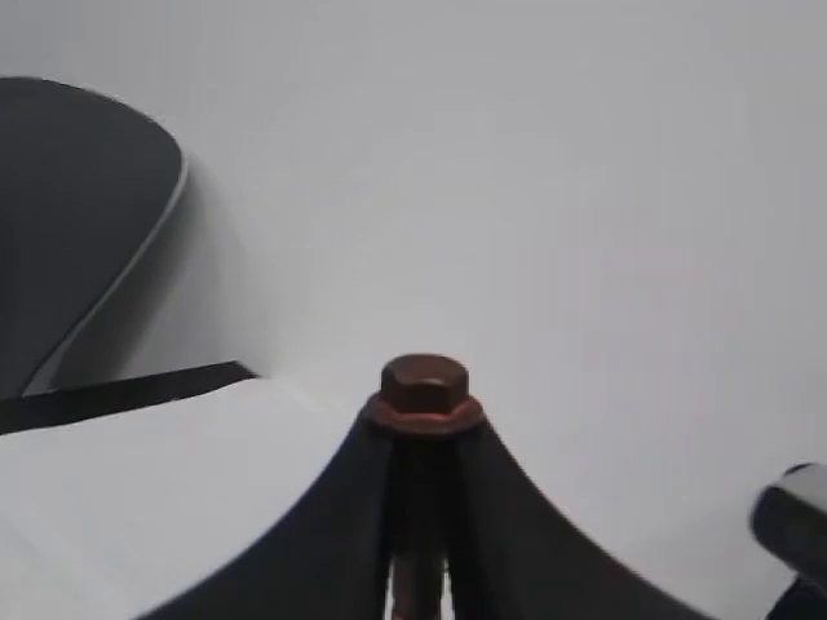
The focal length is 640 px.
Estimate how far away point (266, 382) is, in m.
0.846
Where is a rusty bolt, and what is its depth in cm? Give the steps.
Location: (420, 384)
Endpoints: (382, 381), (468, 386)
Size in the image = sqrt((468 - 382)^2 + (386 - 381)^2) = 86 px
Actual size ≈ 1.5 cm
Distance from the camera = focal length * actual size / size in the image = 640 * 1.5 / 86 = 11.2 cm
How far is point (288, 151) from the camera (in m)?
0.834
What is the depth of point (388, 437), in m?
0.101
